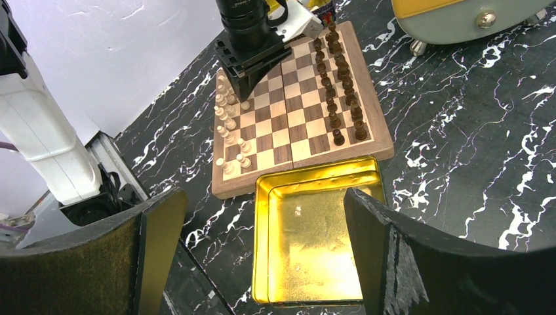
The point at <22, 39> is at a depth of 11.7 in.
Going straight from the point at <320, 117> to the point at <212, 256> covers 10.9 in.
The camera sees the point at <212, 256> at a depth of 17.3 in.
As far as I can tell, the point at <543, 118> is 13.9 in from the camera.
From the viewpoint of this photo, the point at <320, 117> is 17.7 in away.
The depth of the point at <267, 243> is 15.9 in.
Going straight from the point at <267, 243> to the point at <365, 174> covers 6.6 in.
The range from the camera to the point at <222, 279> is 16.3 in.
